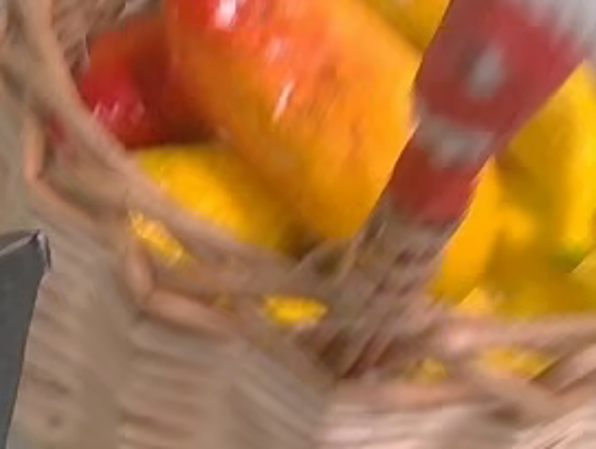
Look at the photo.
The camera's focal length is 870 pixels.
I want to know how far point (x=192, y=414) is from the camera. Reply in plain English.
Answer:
0.154 m from the camera.
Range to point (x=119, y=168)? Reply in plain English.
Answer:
Maybe 0.141 m.
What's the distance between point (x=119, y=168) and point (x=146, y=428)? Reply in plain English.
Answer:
Looks like 0.052 m.
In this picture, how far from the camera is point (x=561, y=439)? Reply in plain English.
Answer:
The depth is 0.151 m.
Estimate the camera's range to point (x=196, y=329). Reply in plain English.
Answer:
About 0.135 m.
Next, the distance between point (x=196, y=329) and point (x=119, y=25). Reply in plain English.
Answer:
Somewhere around 0.132 m.
